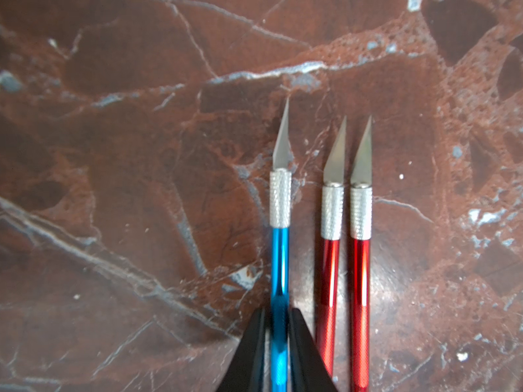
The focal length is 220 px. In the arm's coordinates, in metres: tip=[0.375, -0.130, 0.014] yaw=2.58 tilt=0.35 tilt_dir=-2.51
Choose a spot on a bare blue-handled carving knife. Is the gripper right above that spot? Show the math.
Bare blue-handled carving knife: pixel (280, 265)
Going straight down, the gripper lands at: (276, 319)
Error right in the image ≈ 0.002 m
Error up in the image ≈ 0.024 m
Image right, in the arm's axes = (cos(yaw), sin(yaw)) = (cos(2.58), sin(2.58)) = (-0.846, 0.533)
Image up, in the arm's axes = (-sin(yaw), cos(yaw)) = (-0.533, -0.846)
Move = error right × image right + error up × image up = 0.002 × (-0.846, 0.533) + 0.024 × (-0.533, -0.846) = (-0.014, -0.019) m
Target = tip + move = (0.375, -0.130) + (-0.014, -0.019) = (0.361, -0.149) m
Distance to move = √((-0.014)² + (-0.019)²) = 0.024 m
Lined up (within 0.02 m)? 0.024 ≥ 0.02, so no
